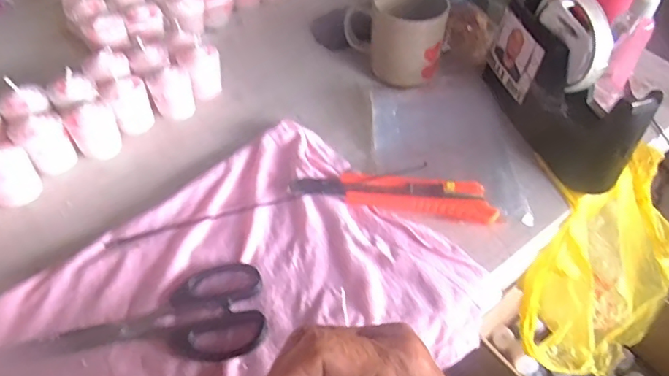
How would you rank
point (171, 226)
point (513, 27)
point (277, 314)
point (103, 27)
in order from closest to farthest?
point (277, 314) → point (171, 226) → point (513, 27) → point (103, 27)

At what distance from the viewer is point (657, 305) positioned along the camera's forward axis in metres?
0.473

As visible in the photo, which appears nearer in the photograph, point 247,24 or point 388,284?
point 388,284

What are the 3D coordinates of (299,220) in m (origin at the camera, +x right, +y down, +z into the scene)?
(-0.028, 0.026, 0.423)

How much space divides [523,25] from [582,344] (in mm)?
307

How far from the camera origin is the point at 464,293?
1.281 ft

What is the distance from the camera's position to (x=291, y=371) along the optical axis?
239mm

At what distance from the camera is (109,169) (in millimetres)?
462

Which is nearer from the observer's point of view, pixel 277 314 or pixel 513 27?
pixel 277 314

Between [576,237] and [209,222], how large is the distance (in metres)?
0.315

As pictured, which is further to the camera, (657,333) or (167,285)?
(657,333)

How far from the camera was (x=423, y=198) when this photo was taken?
0.427 m

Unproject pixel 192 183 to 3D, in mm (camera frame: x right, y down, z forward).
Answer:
(-117, -4, 441)

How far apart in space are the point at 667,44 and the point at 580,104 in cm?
209.9

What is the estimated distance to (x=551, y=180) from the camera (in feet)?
1.504

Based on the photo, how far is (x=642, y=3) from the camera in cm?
44.0

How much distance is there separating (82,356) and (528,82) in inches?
16.38

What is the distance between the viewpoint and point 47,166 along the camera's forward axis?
1.503ft

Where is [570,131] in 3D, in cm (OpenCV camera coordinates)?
(22.5, -5.4, 47.3)

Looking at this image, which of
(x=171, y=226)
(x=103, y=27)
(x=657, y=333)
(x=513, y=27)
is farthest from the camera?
(x=657, y=333)

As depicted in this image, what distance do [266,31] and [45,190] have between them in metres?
0.298

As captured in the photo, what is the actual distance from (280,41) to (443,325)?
383 millimetres

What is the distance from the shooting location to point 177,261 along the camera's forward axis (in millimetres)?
400
